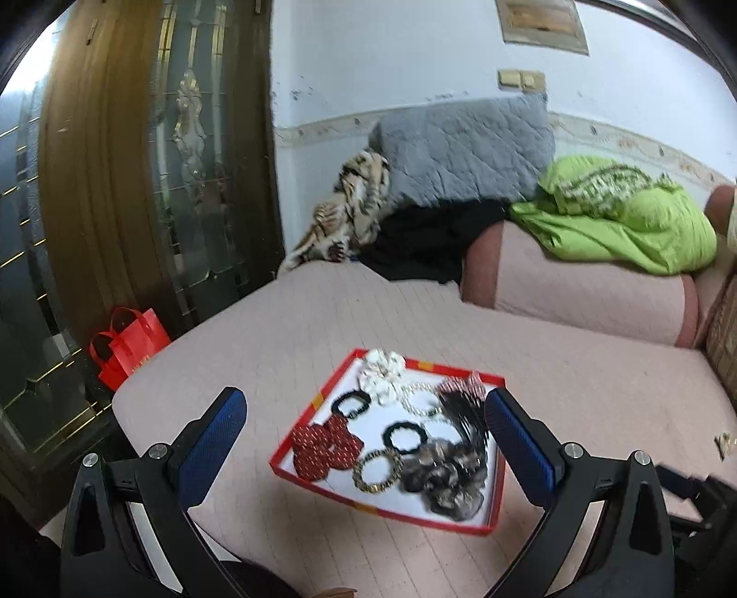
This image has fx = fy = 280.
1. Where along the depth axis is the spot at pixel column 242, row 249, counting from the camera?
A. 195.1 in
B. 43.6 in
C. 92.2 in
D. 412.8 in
B
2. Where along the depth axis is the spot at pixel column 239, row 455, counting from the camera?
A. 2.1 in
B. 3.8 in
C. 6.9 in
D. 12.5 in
D
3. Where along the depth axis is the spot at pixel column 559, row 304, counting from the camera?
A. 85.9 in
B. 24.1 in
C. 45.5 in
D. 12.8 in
B
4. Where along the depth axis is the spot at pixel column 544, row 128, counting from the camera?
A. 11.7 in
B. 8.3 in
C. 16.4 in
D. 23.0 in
D
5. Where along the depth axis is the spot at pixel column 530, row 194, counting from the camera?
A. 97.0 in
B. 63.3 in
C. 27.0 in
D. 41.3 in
C
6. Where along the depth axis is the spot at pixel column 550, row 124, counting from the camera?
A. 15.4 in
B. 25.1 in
B
